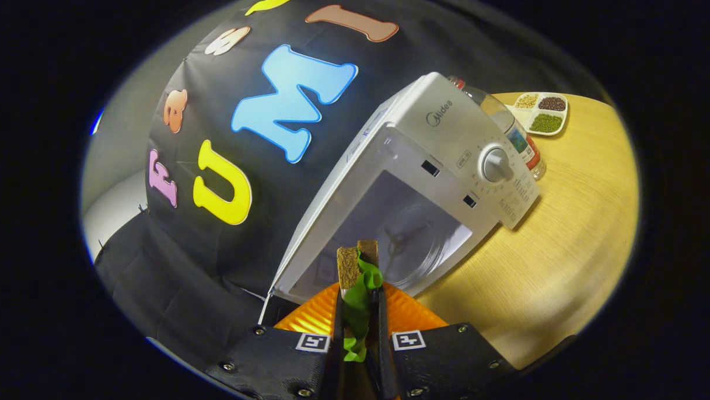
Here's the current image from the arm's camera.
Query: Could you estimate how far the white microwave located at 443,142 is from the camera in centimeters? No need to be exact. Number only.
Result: 14
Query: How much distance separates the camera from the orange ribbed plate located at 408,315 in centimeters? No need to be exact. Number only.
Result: 8
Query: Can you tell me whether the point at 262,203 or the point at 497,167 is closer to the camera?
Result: point at 497,167
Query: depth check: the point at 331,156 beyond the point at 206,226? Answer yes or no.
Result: No
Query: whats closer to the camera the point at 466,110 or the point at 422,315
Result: point at 422,315
